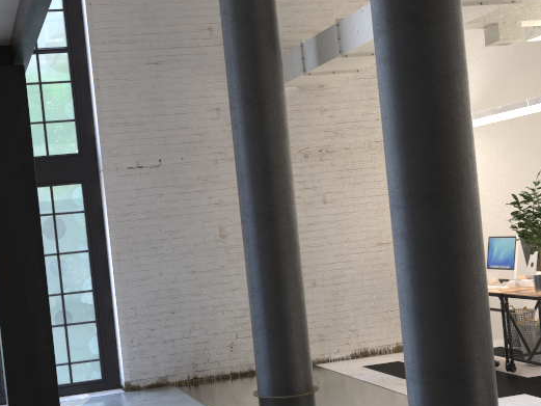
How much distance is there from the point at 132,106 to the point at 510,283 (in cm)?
411

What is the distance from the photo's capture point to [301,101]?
10077 millimetres

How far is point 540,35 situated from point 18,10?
7536 millimetres

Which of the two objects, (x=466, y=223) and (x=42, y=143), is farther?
(x=42, y=143)

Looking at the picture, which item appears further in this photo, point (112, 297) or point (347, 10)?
point (347, 10)

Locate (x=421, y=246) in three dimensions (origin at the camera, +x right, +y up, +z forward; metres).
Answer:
(0.88, -0.26, 5.51)

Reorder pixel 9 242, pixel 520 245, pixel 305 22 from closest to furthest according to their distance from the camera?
1. pixel 9 242
2. pixel 305 22
3. pixel 520 245

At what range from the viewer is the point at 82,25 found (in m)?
9.59

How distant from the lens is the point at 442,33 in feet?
18.1

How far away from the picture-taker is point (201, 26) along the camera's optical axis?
975 cm

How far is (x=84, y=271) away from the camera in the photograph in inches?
376

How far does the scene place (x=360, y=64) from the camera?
9.03 metres

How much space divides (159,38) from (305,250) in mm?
2729

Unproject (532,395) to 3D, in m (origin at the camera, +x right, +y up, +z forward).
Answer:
(2.10, -1.55, 7.61)

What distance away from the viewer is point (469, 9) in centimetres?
700

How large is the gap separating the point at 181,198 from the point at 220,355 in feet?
5.59

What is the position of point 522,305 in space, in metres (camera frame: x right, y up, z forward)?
(2.87, -1.18, 10.84)

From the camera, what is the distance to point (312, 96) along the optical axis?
10.1 m

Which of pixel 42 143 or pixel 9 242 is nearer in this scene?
pixel 9 242

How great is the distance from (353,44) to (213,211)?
8.29ft

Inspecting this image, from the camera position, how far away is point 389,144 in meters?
5.65

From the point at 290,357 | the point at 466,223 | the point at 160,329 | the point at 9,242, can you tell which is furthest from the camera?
the point at 160,329

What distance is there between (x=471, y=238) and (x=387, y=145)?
0.74 metres
